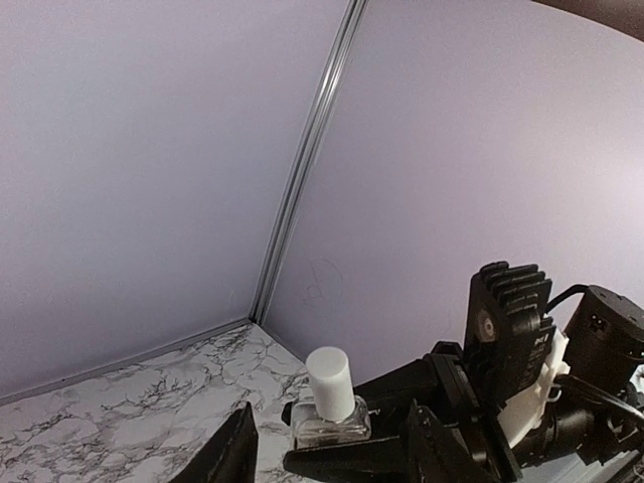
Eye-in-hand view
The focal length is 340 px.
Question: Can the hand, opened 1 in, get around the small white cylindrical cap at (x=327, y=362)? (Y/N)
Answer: Y.

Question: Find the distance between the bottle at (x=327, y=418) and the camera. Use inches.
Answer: Roughly 5.2 in.

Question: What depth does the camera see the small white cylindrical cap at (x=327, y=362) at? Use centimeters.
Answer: Looks like 12.0 cm.

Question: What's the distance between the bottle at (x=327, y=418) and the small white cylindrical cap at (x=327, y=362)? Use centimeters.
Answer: Around 3.1 cm, point to point.

